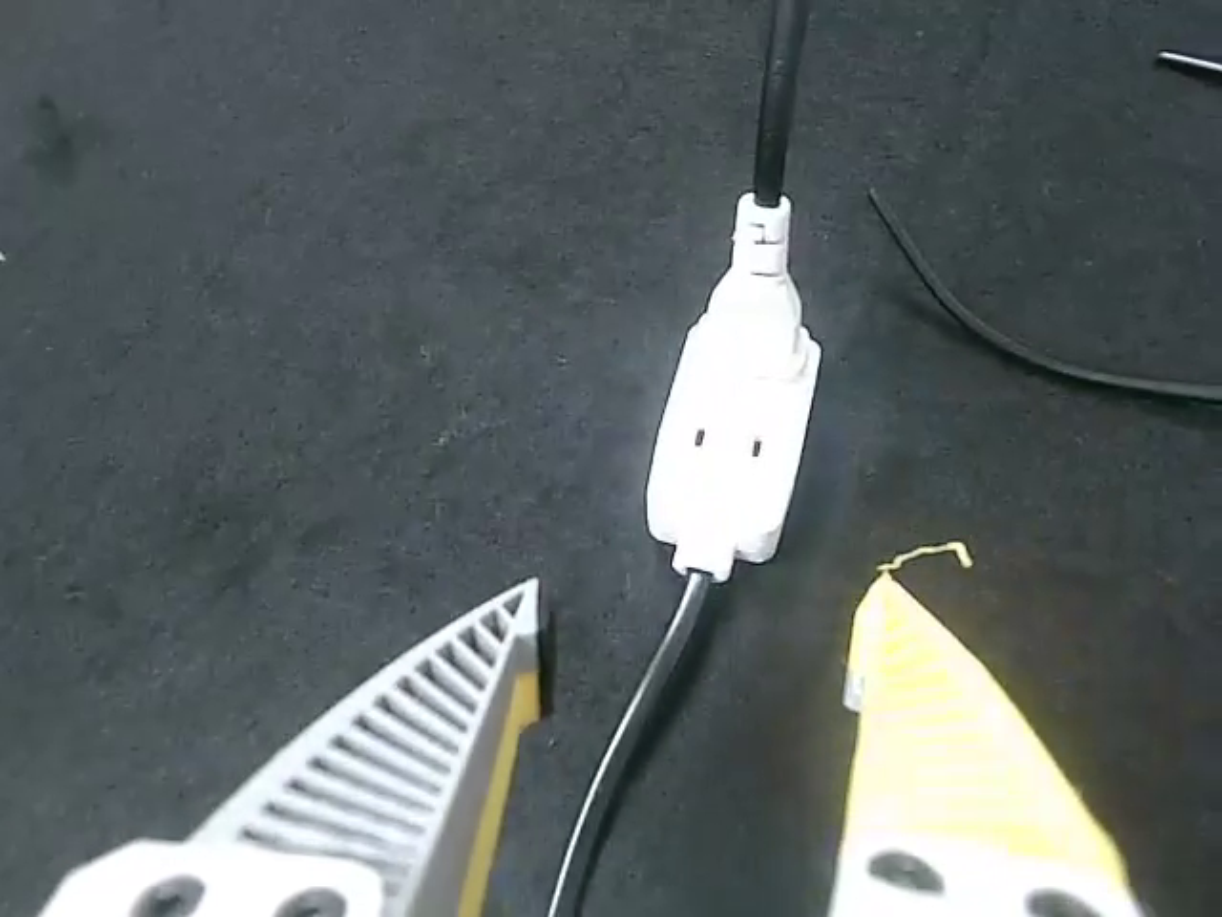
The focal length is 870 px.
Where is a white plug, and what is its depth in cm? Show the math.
Location: (732, 434)
Edge pixels: (700, 569), (786, 199)
Apparent size = sqrt((786 - 700)**2 + (569 - 199)**2) = 380 px
Actual size ~ 7.2 cm
Distance from the camera = focal length * actual size / apparent size = 870 * 7.2 / 380 = 16.5 cm
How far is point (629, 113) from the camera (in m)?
0.253
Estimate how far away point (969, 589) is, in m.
0.176
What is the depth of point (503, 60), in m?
0.271
